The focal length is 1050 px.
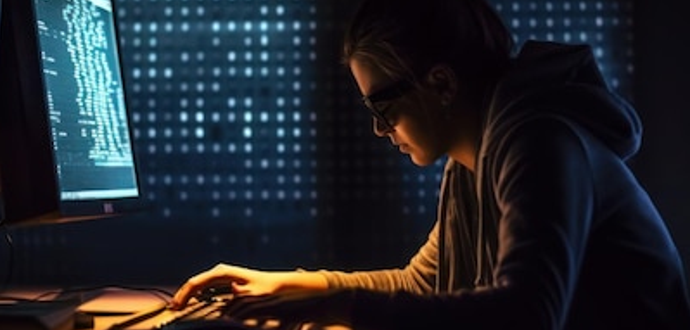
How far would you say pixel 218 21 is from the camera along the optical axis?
2.84 metres

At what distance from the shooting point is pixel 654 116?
114 inches

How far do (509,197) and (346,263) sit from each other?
159 cm

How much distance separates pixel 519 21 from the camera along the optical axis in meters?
2.85

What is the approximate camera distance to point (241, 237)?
286 centimetres

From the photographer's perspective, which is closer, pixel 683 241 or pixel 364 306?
pixel 364 306

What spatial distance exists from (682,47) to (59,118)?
192cm

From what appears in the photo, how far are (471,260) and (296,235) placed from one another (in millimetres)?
1136

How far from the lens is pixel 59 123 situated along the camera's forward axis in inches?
58.5

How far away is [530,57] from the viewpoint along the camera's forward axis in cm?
157

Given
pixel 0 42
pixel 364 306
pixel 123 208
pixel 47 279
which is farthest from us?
pixel 47 279

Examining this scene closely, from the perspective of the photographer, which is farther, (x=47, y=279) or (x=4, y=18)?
(x=47, y=279)

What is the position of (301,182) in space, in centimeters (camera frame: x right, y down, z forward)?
(-12, 5, 285)

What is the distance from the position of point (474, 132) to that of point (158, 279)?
1.46 metres

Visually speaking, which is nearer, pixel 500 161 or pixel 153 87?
pixel 500 161

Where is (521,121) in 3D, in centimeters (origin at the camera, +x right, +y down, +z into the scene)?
(23, -6, 139)

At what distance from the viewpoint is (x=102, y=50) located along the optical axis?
70.2 inches

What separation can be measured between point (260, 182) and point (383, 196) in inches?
13.2

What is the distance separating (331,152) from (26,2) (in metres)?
1.47

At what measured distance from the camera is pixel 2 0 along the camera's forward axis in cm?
147

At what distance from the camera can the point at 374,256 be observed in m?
2.86

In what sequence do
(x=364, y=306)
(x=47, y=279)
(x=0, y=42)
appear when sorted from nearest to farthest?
(x=364, y=306)
(x=0, y=42)
(x=47, y=279)

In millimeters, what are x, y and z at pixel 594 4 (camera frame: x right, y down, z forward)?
(672, -434, 2865)
